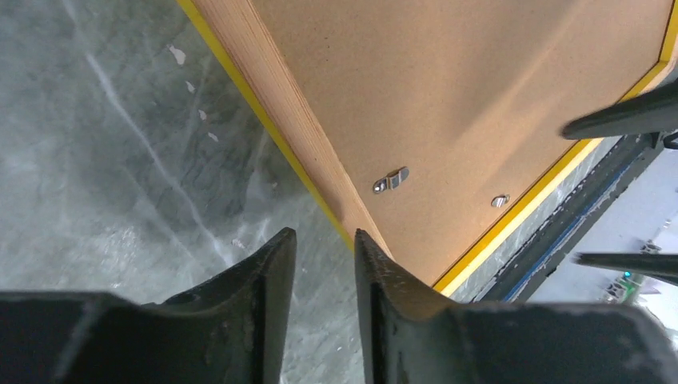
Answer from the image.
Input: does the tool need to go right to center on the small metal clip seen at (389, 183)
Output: Yes.
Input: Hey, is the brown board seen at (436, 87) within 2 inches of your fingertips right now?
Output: No.
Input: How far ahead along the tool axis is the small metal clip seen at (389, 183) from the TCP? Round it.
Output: 4 centimetres.
